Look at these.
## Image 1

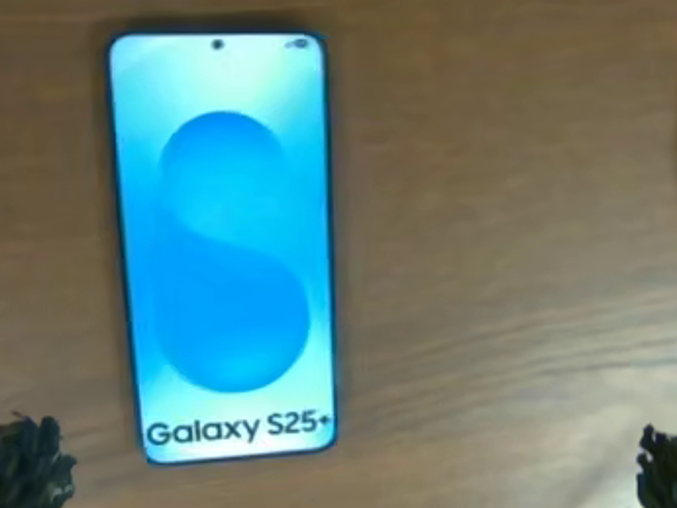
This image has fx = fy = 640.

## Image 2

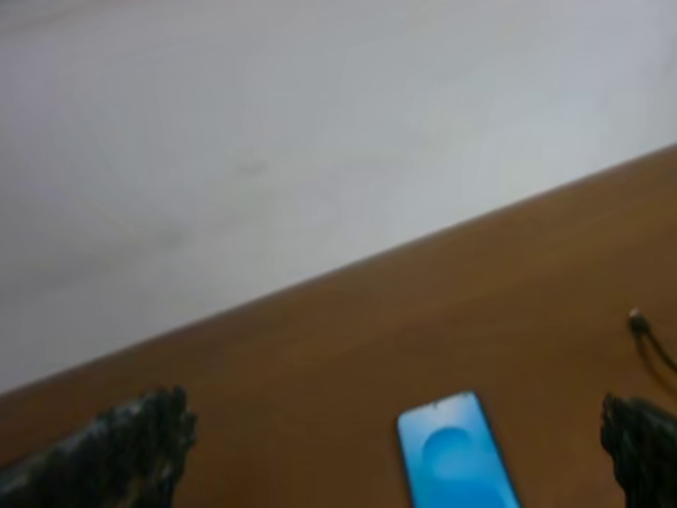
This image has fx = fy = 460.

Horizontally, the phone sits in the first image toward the left.
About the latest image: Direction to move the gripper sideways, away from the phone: left.
